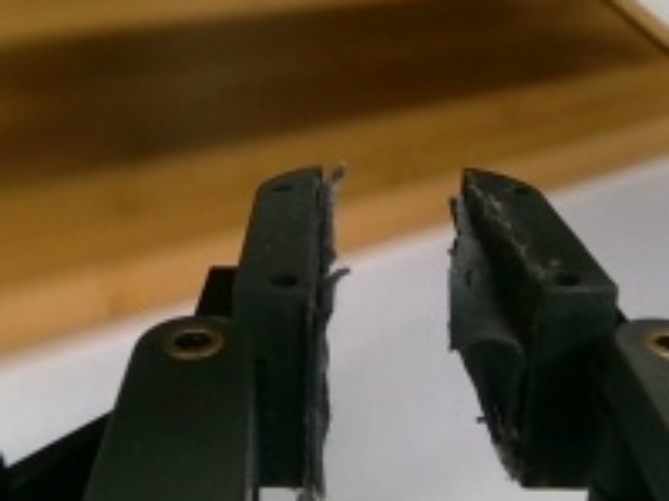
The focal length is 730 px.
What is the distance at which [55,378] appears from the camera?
23.1cm

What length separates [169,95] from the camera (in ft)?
1.040

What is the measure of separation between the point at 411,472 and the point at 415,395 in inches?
1.09

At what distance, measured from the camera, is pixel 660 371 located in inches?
2.67

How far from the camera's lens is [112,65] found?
0.321 metres

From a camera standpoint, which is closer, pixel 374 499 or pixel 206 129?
pixel 374 499

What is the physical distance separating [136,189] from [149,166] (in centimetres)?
1.4

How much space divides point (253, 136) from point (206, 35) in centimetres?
7.3

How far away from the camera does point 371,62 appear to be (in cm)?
36.7

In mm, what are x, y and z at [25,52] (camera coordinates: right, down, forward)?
(-137, -88, 315)

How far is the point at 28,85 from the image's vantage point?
303 millimetres

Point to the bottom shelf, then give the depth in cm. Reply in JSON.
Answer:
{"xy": [260, 109], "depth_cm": 32.5}

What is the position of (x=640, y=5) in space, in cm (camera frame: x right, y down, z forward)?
(20.0, -16.1, 46.6)

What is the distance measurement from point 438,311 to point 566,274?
204mm

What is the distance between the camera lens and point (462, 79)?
1.229 feet

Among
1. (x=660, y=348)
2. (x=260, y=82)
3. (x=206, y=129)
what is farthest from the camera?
(x=260, y=82)

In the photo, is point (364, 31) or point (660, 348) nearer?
point (660, 348)

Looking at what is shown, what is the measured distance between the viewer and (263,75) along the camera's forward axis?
340 mm
